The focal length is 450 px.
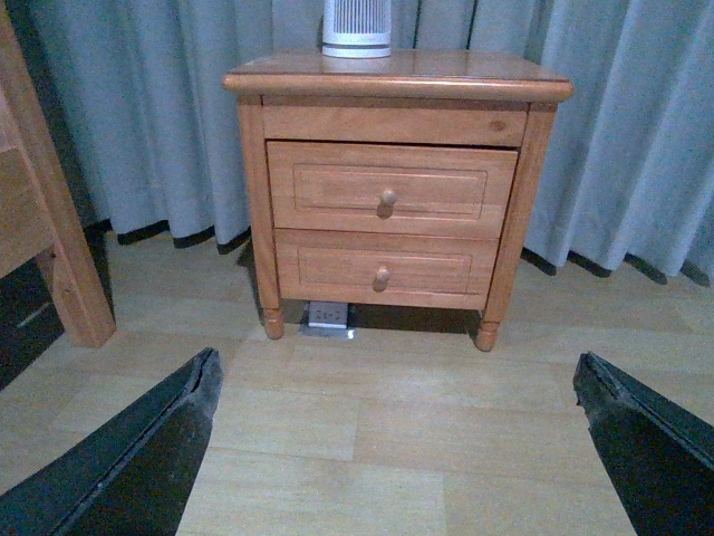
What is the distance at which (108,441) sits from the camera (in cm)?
7.1

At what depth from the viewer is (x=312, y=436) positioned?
0.69 m

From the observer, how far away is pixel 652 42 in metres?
0.79

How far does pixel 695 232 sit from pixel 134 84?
1.25 metres

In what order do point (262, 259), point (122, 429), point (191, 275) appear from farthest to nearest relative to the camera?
point (191, 275) → point (262, 259) → point (122, 429)

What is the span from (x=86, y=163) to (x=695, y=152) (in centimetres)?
130.9

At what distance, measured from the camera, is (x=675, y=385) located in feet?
2.56

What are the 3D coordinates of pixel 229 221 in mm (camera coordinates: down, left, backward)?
(-123, 296, -1035)

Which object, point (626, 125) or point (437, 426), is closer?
point (437, 426)

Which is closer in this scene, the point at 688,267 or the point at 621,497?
the point at 621,497

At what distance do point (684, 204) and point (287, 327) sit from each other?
0.87 metres

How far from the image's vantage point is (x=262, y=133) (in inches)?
24.81

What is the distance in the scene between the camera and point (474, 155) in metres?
0.64

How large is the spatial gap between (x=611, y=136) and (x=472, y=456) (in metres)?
0.70

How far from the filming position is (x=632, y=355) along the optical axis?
0.85m

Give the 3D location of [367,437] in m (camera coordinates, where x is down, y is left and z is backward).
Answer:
(0.251, -0.017, -0.686)

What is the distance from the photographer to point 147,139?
3.345ft

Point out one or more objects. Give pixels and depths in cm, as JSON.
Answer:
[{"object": "small round knob", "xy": [387, 201], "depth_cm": 67.2}]
